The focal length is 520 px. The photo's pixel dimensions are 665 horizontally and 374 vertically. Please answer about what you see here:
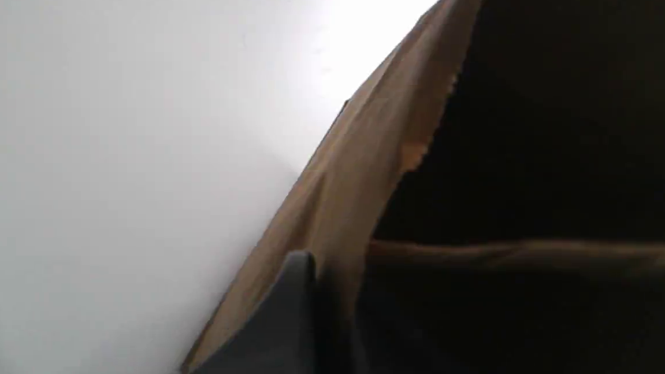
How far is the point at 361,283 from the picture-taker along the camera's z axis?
0.098 m

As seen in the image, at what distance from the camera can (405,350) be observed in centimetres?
7.7

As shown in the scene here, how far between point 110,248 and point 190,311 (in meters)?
0.074

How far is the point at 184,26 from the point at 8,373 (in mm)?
298

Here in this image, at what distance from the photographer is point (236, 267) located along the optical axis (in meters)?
0.396

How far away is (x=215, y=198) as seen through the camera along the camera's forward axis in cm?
40.9

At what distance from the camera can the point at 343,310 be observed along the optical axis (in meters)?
0.091

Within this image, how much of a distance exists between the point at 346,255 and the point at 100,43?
396 mm

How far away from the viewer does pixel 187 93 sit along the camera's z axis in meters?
0.434

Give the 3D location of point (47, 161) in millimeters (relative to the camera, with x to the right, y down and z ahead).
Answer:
(-209, -19, 377)

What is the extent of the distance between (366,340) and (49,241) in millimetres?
344

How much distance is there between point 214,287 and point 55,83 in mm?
201

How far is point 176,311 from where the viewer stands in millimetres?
371

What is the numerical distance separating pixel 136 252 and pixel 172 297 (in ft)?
0.137

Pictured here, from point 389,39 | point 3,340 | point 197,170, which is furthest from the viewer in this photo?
point 389,39

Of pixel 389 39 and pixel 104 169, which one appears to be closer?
pixel 104 169

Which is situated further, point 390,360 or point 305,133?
point 305,133

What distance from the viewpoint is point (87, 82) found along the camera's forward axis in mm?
408

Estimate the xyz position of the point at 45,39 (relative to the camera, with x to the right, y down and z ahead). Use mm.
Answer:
(-230, -118, 409)

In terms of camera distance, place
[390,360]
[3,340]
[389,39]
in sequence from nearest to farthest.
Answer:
[390,360], [3,340], [389,39]

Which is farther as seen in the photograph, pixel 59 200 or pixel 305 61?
pixel 305 61

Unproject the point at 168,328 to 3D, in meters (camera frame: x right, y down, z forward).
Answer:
(-0.115, 0.098, 0.366)

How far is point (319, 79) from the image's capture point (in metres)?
0.483
